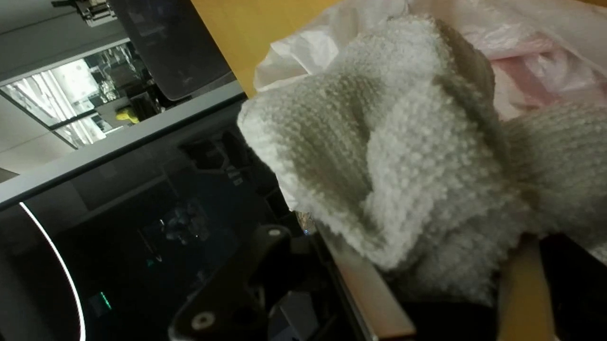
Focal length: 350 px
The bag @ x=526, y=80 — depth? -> 239 mm
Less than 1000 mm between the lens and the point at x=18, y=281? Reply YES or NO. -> NO
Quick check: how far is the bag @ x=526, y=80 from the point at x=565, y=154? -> 159 mm
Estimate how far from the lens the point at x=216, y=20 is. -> 784 mm
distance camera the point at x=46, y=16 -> 5115 mm
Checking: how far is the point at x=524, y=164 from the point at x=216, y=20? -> 801 mm
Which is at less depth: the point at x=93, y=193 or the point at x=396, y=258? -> The point at x=396, y=258
